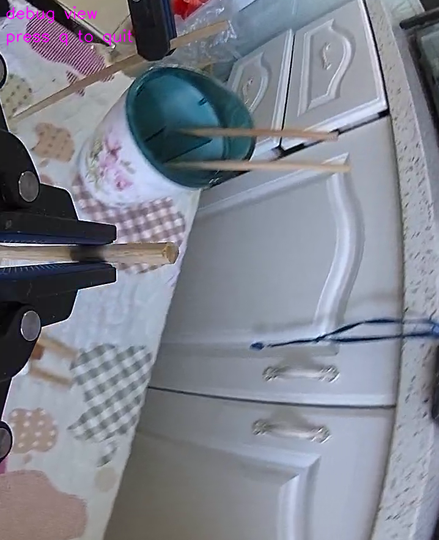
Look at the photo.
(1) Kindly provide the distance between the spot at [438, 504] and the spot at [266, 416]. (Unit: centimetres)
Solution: 25.3 centimeters
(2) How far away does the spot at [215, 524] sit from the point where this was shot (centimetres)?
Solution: 41.7 centimeters
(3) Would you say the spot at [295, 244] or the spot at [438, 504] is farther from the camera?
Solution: the spot at [295, 244]
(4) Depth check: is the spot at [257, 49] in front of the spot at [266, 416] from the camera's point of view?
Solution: no
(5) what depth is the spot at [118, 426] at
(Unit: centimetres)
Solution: 34.8 centimeters
